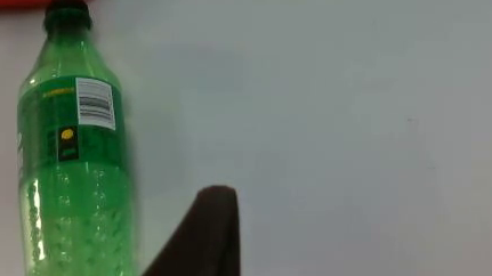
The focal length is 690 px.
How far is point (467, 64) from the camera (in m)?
0.483
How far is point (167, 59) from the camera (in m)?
0.488
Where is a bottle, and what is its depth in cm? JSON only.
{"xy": [77, 208], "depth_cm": 36.2}
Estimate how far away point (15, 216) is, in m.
0.415
